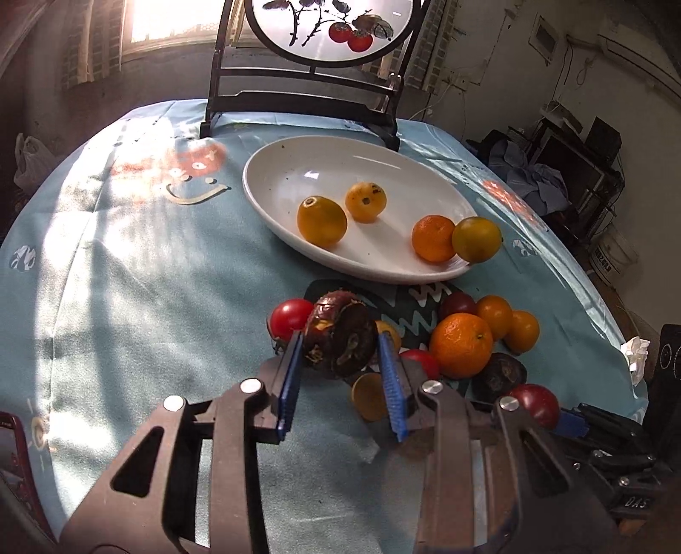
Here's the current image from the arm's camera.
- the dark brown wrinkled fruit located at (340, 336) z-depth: 111 millimetres.
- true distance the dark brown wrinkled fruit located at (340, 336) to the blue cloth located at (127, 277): 164 millimetres.
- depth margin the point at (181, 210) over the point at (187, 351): 75 millimetres.
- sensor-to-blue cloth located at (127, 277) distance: 147 millimetres.
